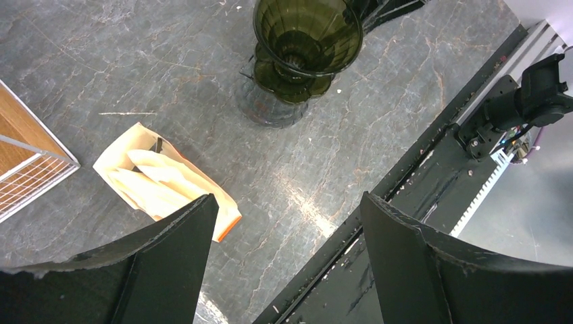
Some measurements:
Along the camera's viewing axis, point column 123, row 20 is 402 mm out.
Point column 371, row 37 has a depth from the camera of 511 mm.
Point column 254, row 283 is at a depth of 387 mm.
